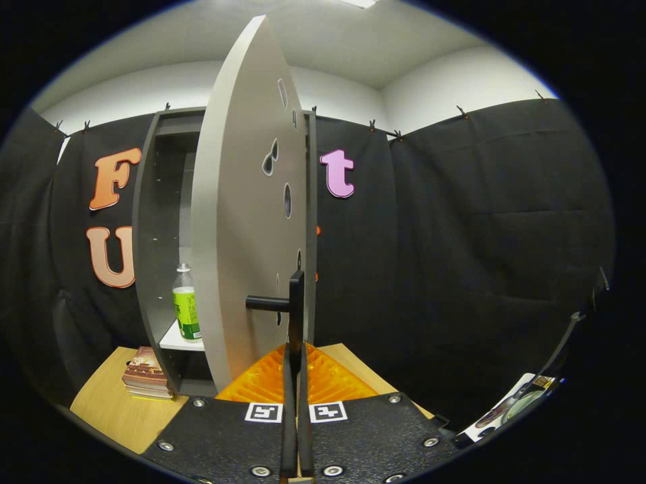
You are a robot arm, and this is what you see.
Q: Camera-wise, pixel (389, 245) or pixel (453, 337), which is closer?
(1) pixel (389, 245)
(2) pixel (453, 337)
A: (2)
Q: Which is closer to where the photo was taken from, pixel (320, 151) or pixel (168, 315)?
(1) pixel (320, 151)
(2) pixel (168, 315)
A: (2)
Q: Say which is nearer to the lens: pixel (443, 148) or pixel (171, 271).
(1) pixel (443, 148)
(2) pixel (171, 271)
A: (2)
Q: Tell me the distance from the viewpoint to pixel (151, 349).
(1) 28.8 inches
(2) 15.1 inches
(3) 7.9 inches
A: (3)
